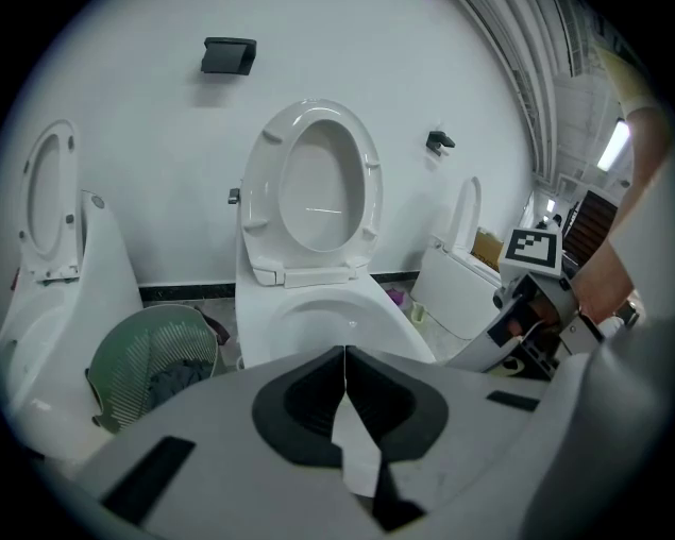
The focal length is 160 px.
1. What's the camera's distance to the point at <203, 176>? Use a full sentence.
Relative to the camera, the point at <203, 176> sits at a depth of 46.9 centimeters.
2. Is the point at <262, 254> nearer to the point the photo was taken from than the point at <443, 328>? (Y/N)
Y
3. How far is the point at <435, 158> from where the picture was taken? Use a full sentence.
The point at <435, 158> is at a depth of 82.9 centimeters.
4. Where along the depth axis is the point at <275, 314>, counting from the camera? Use a full sentence.
Along the camera's viewing axis, the point at <275, 314> is 30.7 centimeters out.
5. How far off is the point at <385, 342> from the point at <203, 176>? Use a full sentence.
As the crow flies, the point at <203, 176> to the point at <385, 342> is 84.8 centimeters.
6. How far off is the point at <385, 269> from whoever took this picture? Use a full sentence.
The depth of the point at <385, 269> is 121.7 centimeters.
